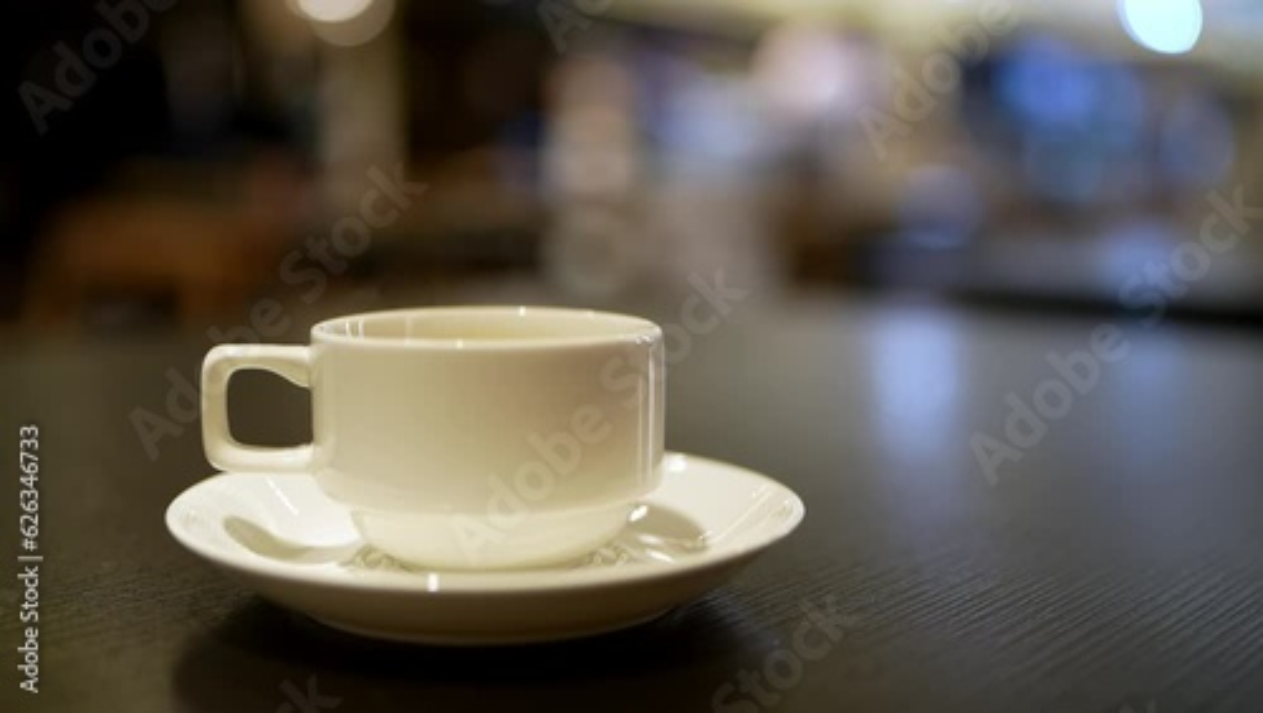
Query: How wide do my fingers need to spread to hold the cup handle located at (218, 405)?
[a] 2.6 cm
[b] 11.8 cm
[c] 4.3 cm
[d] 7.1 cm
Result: a
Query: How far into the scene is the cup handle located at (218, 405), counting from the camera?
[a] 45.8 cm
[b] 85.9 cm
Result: a
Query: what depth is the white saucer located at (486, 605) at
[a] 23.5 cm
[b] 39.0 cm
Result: b
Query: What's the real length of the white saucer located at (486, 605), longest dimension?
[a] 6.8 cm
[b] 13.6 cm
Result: b
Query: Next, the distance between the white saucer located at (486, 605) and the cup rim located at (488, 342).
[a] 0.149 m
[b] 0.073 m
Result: b
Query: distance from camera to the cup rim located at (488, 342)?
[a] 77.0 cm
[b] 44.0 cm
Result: b
